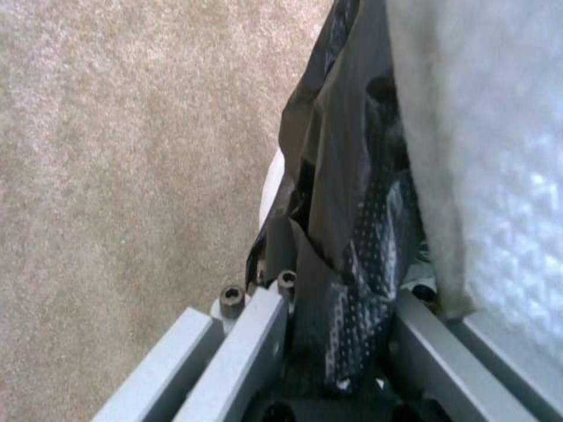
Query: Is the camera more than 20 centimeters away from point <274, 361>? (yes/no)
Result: No
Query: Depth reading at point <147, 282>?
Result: ~34.0 centimeters
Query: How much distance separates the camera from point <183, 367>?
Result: ~6.8 centimeters
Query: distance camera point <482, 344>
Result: ~7.2 centimeters
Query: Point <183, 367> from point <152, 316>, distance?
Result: ~30.5 centimeters
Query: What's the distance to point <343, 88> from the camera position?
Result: ~7.7 centimeters
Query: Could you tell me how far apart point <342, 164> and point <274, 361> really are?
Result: ~4.6 centimeters
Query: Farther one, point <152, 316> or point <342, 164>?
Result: Point <152, 316>
